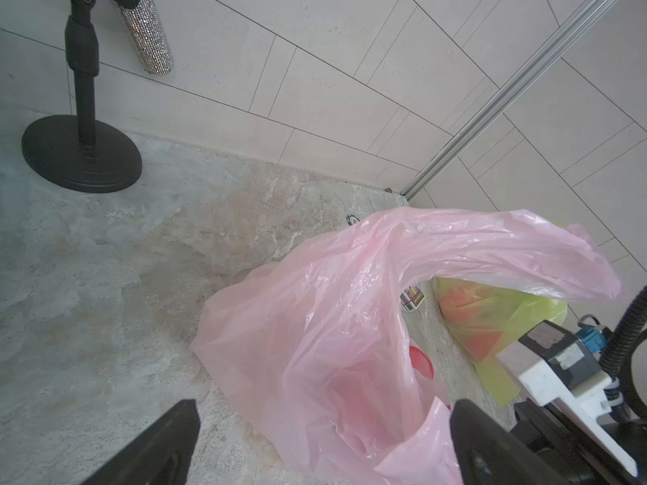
the spot at pixel x=400, y=283 distance to camera (centimetres): 18.5
camera-to-spot at pixel x=571, y=413 distance (centimetres): 18.0
the spot at pixel x=563, y=43 vs the spot at pixel x=9, y=205 depth delta (centimetres): 29.9
estimated 3D distance, the spot at pixel x=9, y=205 to the spot at pixel x=292, y=127 (centimetres): 39.9
straight-line distance the spot at pixel x=199, y=311 to the spot at pixel x=571, y=413 (centimetres): 34.4
the spot at pixel x=362, y=245 distance to camera (centimetres): 17.9
measured depth of the spot at pixel x=199, y=311 (centimetres): 31.5
